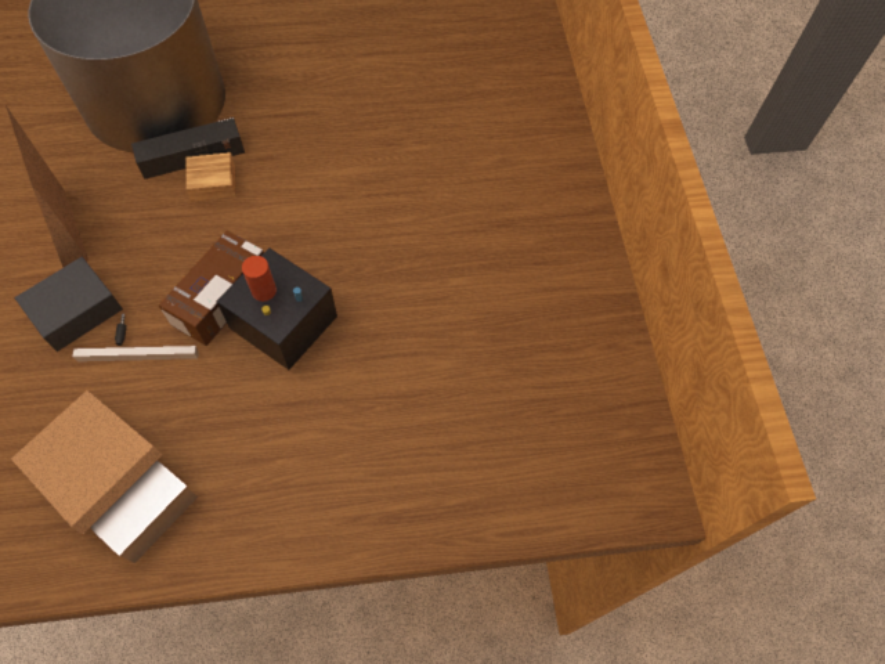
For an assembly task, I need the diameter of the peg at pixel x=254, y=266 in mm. 25 millimeters
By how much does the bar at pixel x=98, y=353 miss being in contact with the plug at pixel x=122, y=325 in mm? 8 millimeters
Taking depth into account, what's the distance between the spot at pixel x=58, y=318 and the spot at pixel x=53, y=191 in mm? 150 millimeters
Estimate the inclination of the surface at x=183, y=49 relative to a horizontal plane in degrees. 90 degrees
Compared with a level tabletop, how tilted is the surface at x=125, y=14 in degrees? 90 degrees
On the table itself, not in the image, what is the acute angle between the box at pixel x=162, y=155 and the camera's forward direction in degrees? 67 degrees
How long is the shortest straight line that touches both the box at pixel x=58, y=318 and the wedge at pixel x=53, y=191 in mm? 19 millimeters
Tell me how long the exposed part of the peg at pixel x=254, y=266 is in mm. 46 millimeters
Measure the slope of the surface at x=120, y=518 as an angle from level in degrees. 0 degrees
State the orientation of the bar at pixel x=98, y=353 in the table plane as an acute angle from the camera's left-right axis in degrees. 2 degrees
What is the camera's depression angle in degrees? 62 degrees
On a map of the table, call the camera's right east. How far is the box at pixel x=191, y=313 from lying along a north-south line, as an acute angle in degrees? 29 degrees
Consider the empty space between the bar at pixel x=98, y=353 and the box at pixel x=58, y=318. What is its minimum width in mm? 17 millimeters
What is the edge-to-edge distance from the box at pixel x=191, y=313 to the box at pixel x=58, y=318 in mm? 59 millimeters
